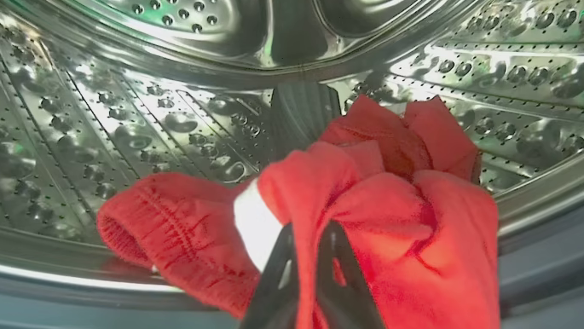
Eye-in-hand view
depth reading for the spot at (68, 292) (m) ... 0.160
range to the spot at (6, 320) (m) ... 0.148
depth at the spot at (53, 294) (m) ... 0.158
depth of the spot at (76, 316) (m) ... 0.156
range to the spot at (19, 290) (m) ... 0.156
